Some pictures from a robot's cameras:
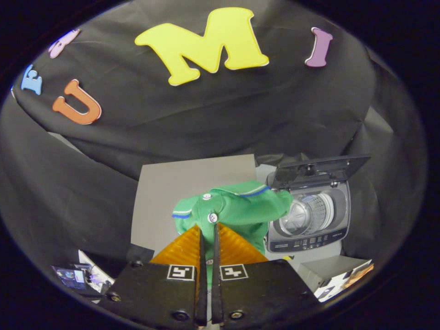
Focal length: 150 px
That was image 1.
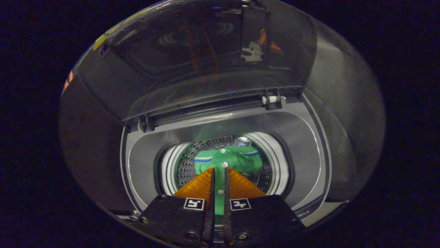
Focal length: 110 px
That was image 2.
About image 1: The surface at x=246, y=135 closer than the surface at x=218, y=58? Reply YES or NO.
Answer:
NO
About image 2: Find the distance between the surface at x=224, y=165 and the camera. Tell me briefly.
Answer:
12.6 centimetres from the camera.
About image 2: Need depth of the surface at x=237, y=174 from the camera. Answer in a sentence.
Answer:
The camera is 10.9 centimetres from the surface at x=237, y=174.
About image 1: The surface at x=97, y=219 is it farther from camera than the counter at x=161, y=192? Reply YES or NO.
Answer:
YES
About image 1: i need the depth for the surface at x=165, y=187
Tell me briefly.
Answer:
39.1 centimetres, roughly.
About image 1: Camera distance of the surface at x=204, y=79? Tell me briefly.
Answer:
About 43.8 centimetres.
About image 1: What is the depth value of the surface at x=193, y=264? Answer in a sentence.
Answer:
It's roughly 6.9 centimetres from the lens.
